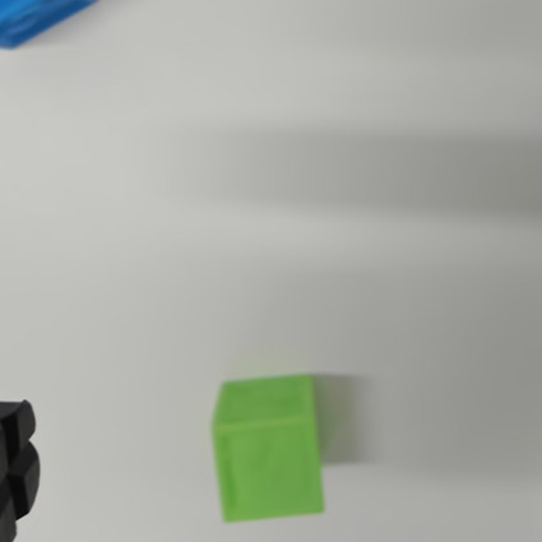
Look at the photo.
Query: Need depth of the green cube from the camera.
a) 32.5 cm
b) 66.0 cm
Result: a)
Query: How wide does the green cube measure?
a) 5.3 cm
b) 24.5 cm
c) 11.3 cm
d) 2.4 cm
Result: a)
